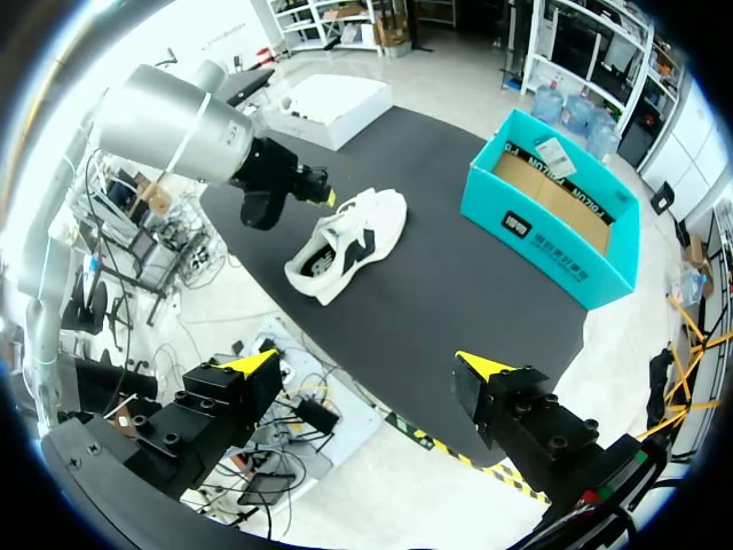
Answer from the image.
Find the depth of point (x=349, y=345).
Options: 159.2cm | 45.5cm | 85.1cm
45.5cm
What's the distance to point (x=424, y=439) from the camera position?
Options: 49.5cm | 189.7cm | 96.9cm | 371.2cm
96.9cm
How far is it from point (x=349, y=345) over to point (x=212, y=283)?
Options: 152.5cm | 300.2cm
152.5cm
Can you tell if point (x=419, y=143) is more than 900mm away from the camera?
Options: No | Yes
No
